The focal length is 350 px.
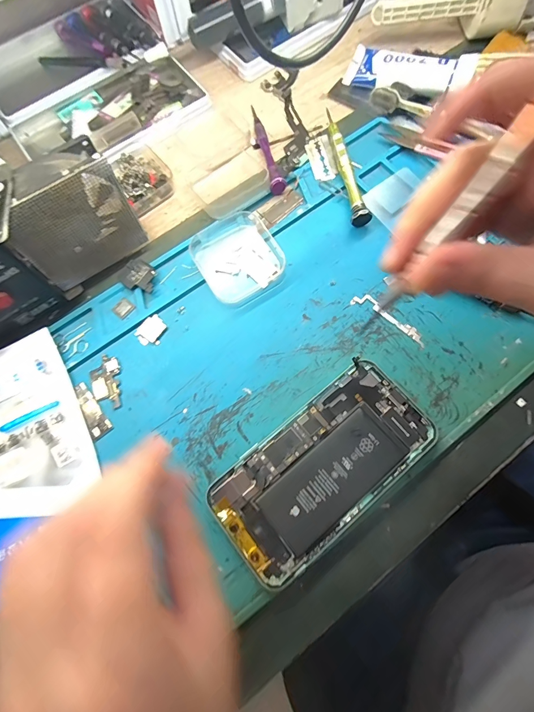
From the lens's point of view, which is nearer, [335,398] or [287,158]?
[335,398]

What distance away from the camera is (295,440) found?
0.234 metres

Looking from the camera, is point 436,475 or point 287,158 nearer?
point 436,475

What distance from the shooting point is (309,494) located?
222mm

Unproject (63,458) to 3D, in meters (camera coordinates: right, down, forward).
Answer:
(-0.140, 0.071, 0.238)

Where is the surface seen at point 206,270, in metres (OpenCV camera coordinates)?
(-0.048, -0.068, 0.277)

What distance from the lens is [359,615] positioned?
40.4 cm

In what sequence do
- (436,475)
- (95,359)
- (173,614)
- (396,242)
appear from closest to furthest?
(173,614)
(396,242)
(436,475)
(95,359)

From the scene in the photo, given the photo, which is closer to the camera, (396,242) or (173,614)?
(173,614)

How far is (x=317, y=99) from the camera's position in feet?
1.124

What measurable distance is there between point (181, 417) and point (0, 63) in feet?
1.416

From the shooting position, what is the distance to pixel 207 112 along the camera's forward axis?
0.336 metres

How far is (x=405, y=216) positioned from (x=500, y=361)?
15.9cm

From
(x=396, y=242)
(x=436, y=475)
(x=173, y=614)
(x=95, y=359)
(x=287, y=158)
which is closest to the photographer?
(x=173, y=614)

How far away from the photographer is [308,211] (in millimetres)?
293

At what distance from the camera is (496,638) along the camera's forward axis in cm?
28.4

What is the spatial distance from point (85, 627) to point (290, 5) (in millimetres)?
463

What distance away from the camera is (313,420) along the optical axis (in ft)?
0.778

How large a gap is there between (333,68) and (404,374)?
1.075 ft

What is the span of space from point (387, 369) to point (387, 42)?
0.365 m

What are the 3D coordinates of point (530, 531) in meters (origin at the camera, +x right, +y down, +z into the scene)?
(0.309, 0.206, 0.406)

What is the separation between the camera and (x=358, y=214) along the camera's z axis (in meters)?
0.274

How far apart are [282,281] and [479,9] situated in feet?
1.081
